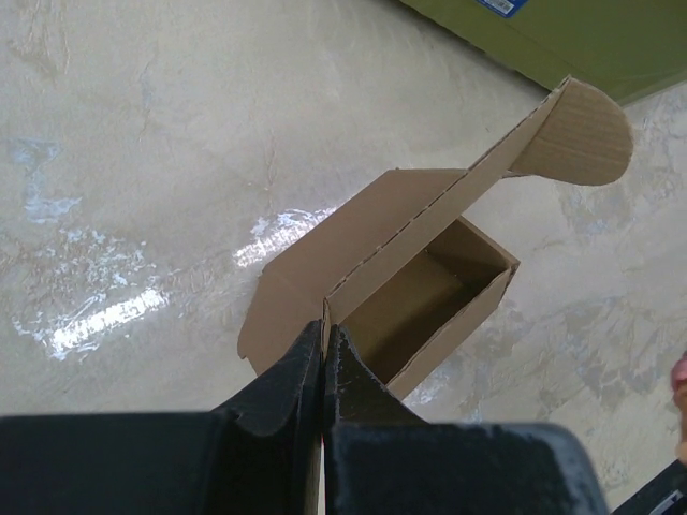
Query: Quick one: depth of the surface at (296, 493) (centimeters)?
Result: 6.1
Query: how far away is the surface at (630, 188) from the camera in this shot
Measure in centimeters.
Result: 38.7
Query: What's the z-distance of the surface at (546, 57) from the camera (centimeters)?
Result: 30.7
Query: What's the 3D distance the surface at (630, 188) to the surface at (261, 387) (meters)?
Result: 0.422
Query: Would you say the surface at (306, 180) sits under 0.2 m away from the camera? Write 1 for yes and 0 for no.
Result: 0
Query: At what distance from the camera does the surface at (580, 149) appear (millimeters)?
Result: 161
